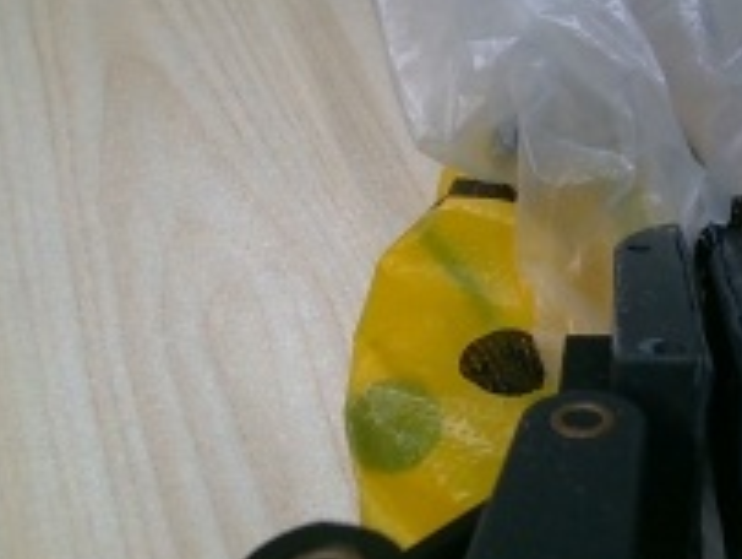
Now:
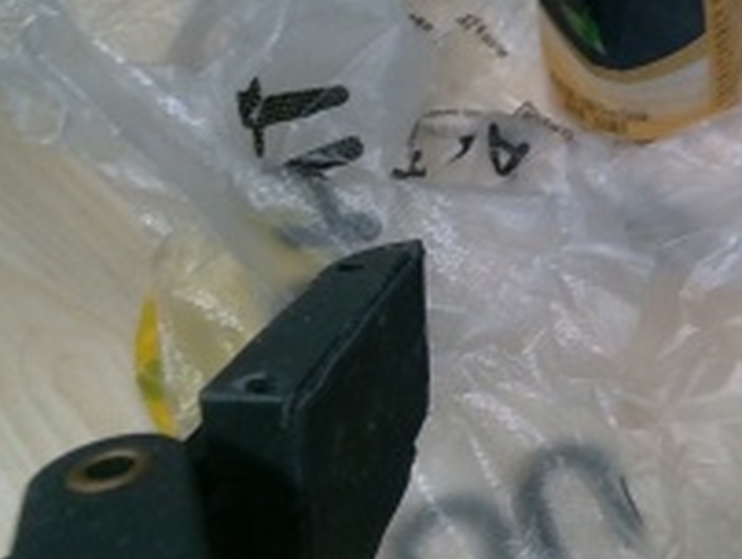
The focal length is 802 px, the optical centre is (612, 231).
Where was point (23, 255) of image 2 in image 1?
[207, 86]
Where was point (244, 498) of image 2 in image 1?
on the gripper
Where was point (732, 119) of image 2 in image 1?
out of view
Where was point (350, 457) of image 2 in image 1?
on the gripper
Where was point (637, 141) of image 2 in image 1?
out of view
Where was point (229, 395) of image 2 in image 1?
on the gripper
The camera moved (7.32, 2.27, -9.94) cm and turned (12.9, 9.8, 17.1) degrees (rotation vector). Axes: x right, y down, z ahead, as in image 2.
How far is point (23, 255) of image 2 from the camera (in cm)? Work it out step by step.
In image 1: (207, 86)
Lens distortion: small
Without the rotation = (207, 86) rotated by (-12.9, -9.8, -17.1) degrees = (16, 422)
Shift in y = 422 − 255 = 167 px
Pixels from centre = 422 − 231 = 191 px
Depth = (focal length × move down − pixels from centre × move ahead) / shift = (802 × 2.27 − 191 × (-9.94)) / 167 = (1820.54 − (-1898.54)) / 167 = 3719.08 / 167 = 22.3 cm
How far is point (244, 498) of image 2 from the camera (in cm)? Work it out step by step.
In image 1: it moves with the camera, so can't triangulate
Depth ≈ 6.6 cm
